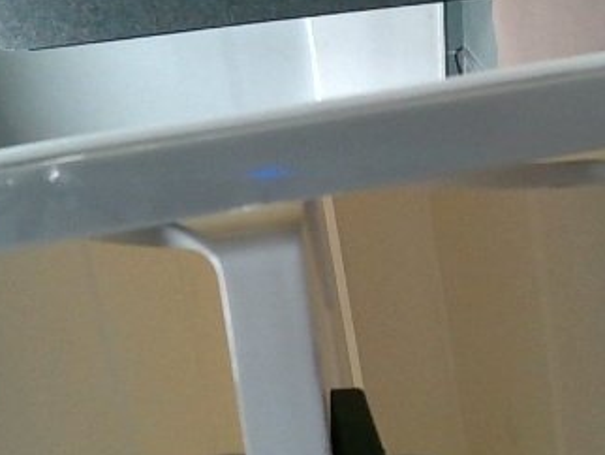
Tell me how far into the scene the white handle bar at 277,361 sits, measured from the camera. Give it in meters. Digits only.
0.104
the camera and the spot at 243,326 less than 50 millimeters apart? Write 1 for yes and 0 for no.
0
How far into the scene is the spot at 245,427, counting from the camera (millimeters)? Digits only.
107
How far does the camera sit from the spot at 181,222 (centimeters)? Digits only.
10.5
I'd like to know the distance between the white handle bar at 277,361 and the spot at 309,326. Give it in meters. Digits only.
0.007
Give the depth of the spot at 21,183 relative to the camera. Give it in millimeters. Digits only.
95
